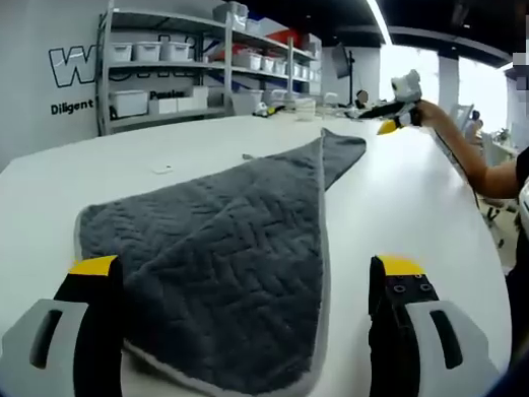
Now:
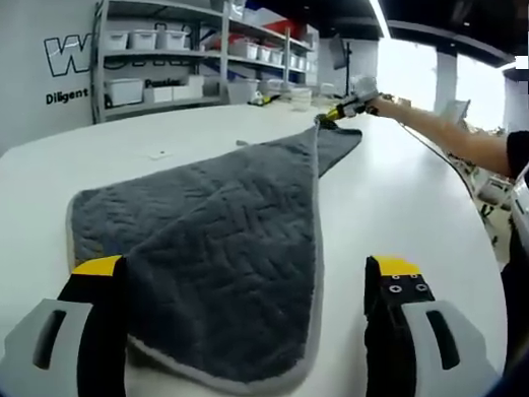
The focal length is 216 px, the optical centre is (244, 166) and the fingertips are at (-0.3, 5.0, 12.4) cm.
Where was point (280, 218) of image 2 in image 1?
[286, 234]
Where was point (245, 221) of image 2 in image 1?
[252, 238]
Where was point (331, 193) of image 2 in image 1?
[337, 205]
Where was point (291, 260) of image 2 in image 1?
[298, 276]
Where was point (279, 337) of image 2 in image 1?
[286, 352]
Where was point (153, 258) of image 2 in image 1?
[163, 276]
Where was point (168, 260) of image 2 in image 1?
[176, 277]
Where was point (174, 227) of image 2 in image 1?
[182, 246]
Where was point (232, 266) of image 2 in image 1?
[239, 283]
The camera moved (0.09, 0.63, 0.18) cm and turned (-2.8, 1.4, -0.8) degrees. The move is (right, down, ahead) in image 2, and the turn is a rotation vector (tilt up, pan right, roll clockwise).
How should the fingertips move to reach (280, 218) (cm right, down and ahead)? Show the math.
Same point in image 1: (286, 234)
Lens distortion: small
Corrected for the turn = (286, 234) rotated by (2.8, -1.4, 0.8) degrees = (279, 223)
Shift in y = 223 - 218 = 5 px, too small to triangulate
Estimated depth ≈ 21.6 cm
Right of the camera ≈ 3.7 cm
Down from the camera ≈ 5.4 cm
Offset = (right, down, depth) - fingertips = (3.7, 5.4, 21.6) - (-0.3, 5.0, 12.4) = (4.0, 0.4, 9.2) cm
Would the fingertips close on that exact spot? no
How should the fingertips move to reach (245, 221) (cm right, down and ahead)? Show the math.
Same point in image 1: (252, 238)
Lens distortion: small
Corrected for the turn = (252, 238) rotated by (2.8, -1.4, 0.8) degrees = (246, 226)
Shift in y = 226 - 221 = 5 px, too small to triangulate
Estimated depth ≈ 20.5 cm
Right of the camera ≈ 0.1 cm
Down from the camera ≈ 5.4 cm
Offset = (right, down, depth) - fingertips = (0.1, 5.4, 20.5) - (-0.3, 5.0, 12.4) = (0.4, 0.4, 8.1) cm
Would the fingertips close on that exact spot? no
